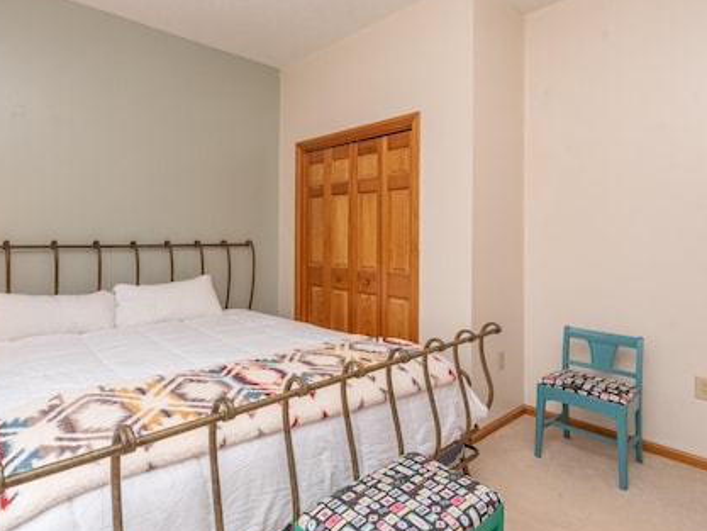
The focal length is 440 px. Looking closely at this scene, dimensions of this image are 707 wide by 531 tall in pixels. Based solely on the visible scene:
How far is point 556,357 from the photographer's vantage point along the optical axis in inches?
129

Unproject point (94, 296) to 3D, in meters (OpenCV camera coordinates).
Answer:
(-1.66, 0.19, 2.67)

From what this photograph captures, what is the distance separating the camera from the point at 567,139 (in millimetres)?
3134

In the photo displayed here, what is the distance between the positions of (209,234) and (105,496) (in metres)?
2.74

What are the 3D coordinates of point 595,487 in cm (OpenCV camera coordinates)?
(121, 112, 250)

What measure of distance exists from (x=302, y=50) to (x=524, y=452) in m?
3.40

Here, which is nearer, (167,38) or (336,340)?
(336,340)

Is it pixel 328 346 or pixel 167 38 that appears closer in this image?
pixel 328 346

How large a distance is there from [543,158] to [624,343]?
4.24 ft

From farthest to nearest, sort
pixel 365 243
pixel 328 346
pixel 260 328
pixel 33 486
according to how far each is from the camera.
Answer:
pixel 365 243 > pixel 260 328 > pixel 328 346 > pixel 33 486

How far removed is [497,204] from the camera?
10.0 ft

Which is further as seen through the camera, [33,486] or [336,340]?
[336,340]

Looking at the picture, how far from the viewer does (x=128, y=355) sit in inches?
81.5

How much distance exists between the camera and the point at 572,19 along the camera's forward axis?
120 inches

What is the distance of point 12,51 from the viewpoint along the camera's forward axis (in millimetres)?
2492

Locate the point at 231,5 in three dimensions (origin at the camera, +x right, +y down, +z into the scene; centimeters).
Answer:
(-86, -181, 289)

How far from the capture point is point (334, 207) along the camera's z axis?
3703 mm

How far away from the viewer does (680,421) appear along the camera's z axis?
2.84 metres

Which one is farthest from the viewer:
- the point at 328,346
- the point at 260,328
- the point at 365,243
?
the point at 365,243

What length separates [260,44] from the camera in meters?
3.54

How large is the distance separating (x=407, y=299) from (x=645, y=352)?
4.66ft

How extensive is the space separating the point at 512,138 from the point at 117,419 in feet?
9.64

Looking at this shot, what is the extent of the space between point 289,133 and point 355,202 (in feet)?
3.61
